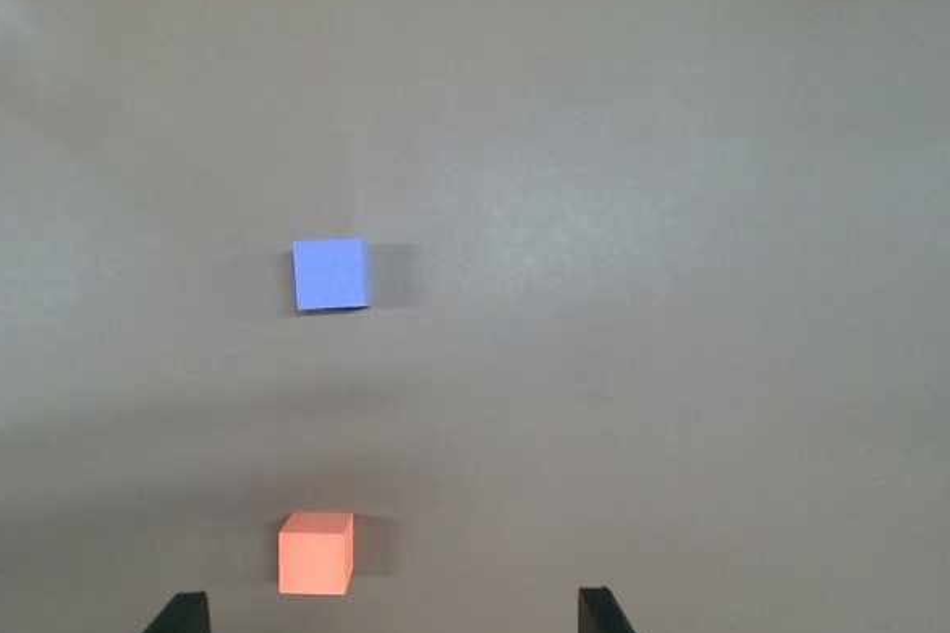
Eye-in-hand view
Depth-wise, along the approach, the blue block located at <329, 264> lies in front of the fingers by 39.4 cm.
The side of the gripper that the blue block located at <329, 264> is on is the left.
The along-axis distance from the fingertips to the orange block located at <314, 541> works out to 40.0 cm.
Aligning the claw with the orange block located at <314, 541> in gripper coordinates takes 9.7 cm to the left and 14.2 cm down.
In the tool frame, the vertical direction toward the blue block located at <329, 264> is up.
